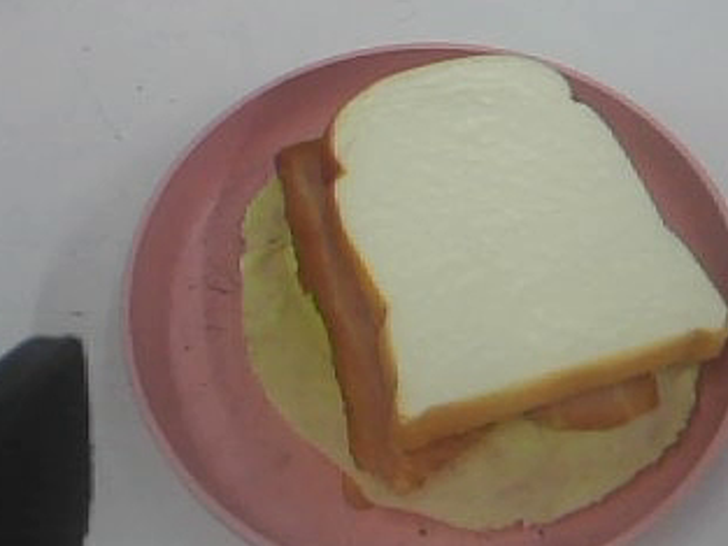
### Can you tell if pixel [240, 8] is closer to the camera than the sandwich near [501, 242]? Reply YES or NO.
NO

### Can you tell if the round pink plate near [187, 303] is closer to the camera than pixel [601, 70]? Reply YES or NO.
YES

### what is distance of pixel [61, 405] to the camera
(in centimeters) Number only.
11.3

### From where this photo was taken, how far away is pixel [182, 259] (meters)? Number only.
0.420

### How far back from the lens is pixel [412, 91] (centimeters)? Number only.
41.0

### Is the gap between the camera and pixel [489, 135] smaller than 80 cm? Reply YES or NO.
YES

